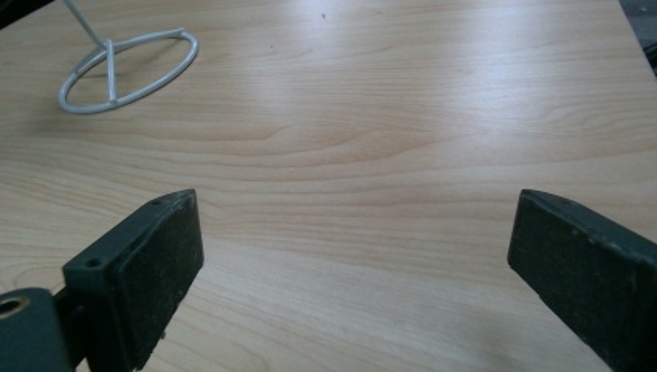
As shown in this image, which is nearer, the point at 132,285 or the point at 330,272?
the point at 132,285

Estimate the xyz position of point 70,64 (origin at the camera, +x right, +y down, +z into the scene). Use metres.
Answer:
(-0.288, -0.136, 0.374)

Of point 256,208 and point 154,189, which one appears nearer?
point 256,208

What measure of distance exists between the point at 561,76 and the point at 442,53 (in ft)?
0.246

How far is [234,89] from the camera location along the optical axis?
10.26 inches

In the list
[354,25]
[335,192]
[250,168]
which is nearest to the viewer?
[335,192]

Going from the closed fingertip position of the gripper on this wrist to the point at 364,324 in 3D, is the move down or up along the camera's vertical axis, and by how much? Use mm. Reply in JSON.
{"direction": "down", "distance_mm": 47}

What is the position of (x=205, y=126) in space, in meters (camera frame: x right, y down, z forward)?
(-0.086, -0.042, 0.236)

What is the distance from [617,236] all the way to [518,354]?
0.217 feet

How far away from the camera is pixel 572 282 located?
0.073 m

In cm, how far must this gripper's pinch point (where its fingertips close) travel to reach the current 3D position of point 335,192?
6.0

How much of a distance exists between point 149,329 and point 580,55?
258 millimetres

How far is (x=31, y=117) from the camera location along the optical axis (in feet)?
0.997

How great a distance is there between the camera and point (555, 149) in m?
0.162

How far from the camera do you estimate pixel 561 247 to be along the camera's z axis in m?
0.076

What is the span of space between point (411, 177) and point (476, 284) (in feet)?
0.197

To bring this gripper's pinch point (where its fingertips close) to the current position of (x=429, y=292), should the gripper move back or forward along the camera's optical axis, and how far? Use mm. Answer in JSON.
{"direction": "forward", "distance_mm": 19}

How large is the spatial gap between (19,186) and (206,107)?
13.9cm

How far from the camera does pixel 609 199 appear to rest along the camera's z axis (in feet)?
0.463

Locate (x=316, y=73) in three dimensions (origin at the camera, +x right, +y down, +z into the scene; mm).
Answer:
(-8, -84, 252)

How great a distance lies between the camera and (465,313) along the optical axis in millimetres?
124

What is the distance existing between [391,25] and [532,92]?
0.133 m

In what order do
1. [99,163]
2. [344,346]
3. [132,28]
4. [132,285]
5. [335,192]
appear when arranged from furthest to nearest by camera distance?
[132,28] > [99,163] > [335,192] > [344,346] > [132,285]

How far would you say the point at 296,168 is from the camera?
190 millimetres

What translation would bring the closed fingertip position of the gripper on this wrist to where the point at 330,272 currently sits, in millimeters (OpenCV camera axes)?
(-8, 31, 33)

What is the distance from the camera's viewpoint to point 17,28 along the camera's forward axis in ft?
1.721

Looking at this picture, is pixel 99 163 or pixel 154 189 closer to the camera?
pixel 154 189
